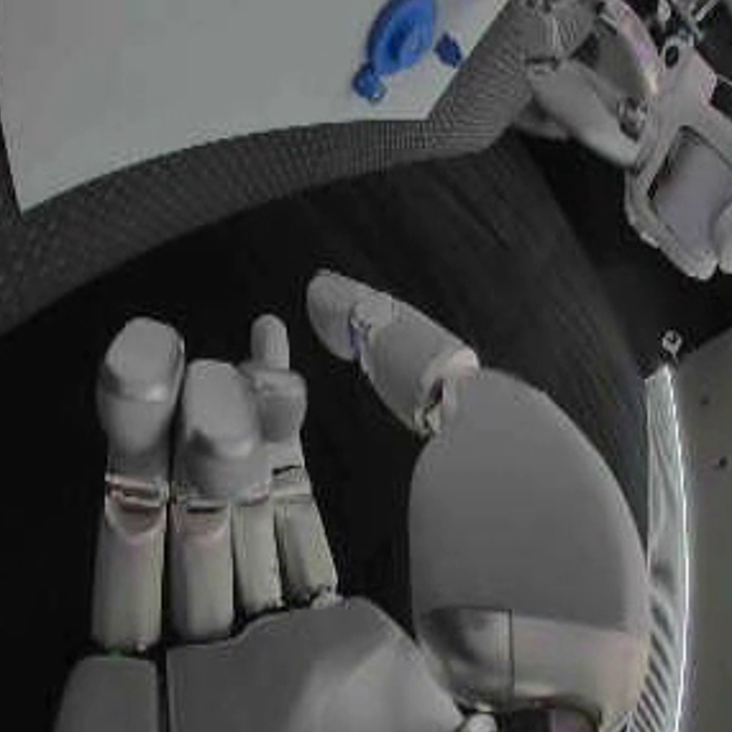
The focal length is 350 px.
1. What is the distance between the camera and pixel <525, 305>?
I'd say 155.3 cm.
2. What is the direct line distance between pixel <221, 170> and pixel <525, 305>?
Approximately 159.9 cm.
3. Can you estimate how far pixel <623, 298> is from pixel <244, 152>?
I get 334.4 cm.
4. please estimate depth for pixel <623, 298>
Approximately 256.5 cm.
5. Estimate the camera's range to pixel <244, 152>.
I'd say 21.6 cm.
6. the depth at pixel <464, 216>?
Roughly 145.0 cm from the viewpoint.
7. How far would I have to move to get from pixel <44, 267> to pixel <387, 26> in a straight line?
It's about 24.2 cm.
